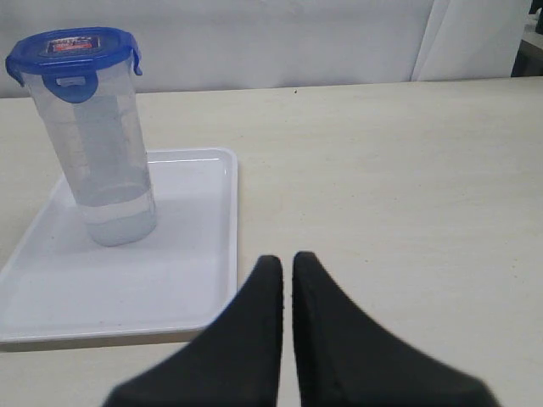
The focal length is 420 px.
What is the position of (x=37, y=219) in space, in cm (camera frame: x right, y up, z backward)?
(-22.4, -3.3, -40.6)

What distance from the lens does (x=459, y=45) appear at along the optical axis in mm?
669

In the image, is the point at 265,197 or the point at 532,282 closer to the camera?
the point at 532,282

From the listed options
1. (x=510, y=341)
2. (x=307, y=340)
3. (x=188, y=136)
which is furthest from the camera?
(x=188, y=136)

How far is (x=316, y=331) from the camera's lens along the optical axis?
0.07m

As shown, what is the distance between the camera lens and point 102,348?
305 millimetres

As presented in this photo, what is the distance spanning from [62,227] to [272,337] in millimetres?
393

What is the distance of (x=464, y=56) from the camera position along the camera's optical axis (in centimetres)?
68.2

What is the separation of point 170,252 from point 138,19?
1.332ft

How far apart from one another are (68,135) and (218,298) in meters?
0.17

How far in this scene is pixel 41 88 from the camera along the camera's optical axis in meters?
0.29

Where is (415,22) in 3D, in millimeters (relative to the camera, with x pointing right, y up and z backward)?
(223, 251, -649)

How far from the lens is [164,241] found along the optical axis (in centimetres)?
39.4

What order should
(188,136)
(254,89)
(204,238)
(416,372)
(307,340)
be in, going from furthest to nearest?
1. (254,89)
2. (188,136)
3. (204,238)
4. (307,340)
5. (416,372)

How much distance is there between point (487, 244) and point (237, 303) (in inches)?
14.46

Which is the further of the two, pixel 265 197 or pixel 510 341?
pixel 265 197

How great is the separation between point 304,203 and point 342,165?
0.09m

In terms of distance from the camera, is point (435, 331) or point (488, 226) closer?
point (435, 331)

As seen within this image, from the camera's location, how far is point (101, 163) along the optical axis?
33.5 centimetres

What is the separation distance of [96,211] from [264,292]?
30.9cm

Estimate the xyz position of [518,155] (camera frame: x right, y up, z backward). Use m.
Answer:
(0.303, 0.036, -0.516)

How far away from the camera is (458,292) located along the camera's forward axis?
1.126 feet

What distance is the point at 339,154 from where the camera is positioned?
1.702ft
